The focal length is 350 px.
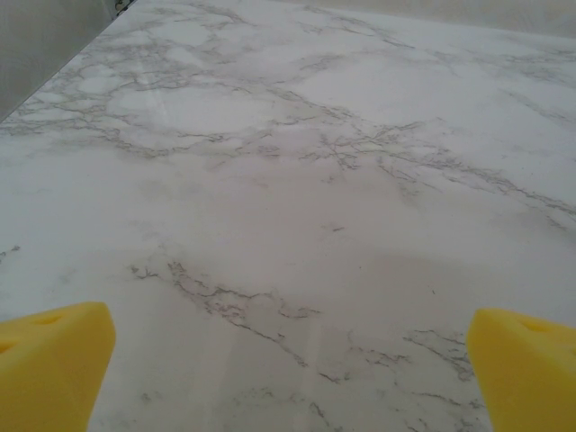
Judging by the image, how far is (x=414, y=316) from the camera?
16.9 centimetres

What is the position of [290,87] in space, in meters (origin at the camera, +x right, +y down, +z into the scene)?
(0.003, -0.101, 0.278)

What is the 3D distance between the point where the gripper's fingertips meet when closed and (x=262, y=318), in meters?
0.07

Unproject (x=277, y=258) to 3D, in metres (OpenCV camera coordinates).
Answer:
(-0.005, 0.023, 0.186)

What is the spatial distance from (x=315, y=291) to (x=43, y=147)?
0.20 m

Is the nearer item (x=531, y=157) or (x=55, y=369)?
(x=55, y=369)

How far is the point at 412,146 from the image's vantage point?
0.789 ft

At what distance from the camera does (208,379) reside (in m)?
0.15

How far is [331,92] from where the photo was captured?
0.28 meters

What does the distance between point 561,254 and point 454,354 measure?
92 mm

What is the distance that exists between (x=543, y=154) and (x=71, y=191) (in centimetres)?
30.9

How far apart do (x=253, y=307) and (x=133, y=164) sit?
12.5cm

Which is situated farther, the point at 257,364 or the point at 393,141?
the point at 393,141

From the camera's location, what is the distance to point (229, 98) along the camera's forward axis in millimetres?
268

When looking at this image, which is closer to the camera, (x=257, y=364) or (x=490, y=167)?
(x=257, y=364)

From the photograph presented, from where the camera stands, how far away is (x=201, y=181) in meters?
0.22

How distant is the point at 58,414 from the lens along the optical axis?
7.5 cm

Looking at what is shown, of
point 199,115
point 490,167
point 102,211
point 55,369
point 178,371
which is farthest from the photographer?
point 199,115

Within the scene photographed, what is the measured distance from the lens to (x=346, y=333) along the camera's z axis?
0.535 ft

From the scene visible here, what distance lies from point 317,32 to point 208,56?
108 mm

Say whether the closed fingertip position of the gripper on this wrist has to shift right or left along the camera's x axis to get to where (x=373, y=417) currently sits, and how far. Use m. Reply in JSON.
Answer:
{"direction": "right", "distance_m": 0.034}

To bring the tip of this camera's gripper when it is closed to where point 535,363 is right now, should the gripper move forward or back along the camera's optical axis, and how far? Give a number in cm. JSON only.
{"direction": "back", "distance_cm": 2.5}

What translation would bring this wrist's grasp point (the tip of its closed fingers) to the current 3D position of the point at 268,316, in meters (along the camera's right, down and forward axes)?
(-0.010, 0.018, 0.072)

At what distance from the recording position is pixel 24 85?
0.31 meters

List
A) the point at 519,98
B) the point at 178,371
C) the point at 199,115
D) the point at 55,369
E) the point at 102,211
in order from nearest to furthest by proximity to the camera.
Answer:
the point at 55,369 < the point at 178,371 < the point at 102,211 < the point at 199,115 < the point at 519,98

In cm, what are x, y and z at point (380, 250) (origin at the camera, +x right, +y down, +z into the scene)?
(5.1, 1.9, 19.0)

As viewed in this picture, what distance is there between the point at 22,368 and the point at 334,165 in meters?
0.19
